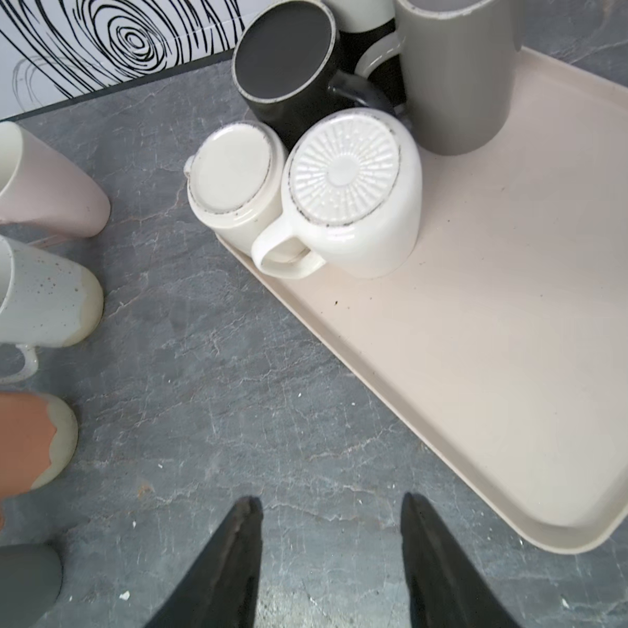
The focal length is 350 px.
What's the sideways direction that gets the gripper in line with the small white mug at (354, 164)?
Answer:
right
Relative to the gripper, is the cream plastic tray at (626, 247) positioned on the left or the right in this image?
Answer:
right
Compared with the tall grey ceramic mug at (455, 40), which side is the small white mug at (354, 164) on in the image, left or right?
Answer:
left
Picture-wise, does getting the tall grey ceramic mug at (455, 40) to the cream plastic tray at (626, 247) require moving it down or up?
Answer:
down
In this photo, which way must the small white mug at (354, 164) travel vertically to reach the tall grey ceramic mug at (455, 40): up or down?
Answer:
up
